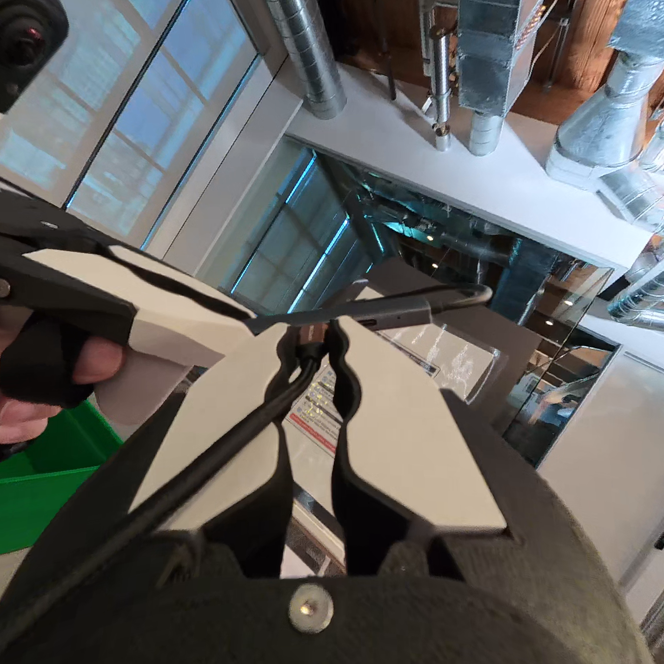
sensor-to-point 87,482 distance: 0.07 metres
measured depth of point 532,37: 2.10 metres
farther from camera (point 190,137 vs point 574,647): point 190,137
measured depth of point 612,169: 2.38 metres
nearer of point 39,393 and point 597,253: point 39,393
